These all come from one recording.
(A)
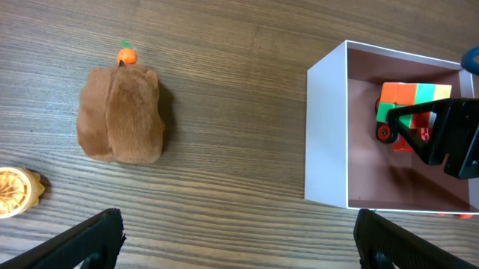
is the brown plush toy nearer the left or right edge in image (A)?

Left

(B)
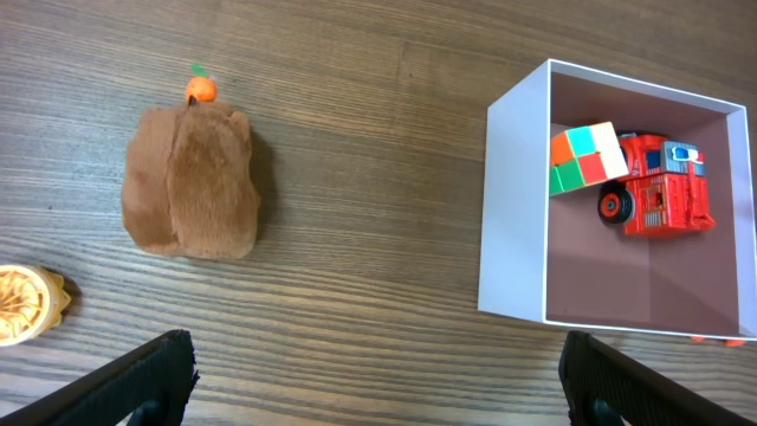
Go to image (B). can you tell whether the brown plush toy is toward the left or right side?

Left

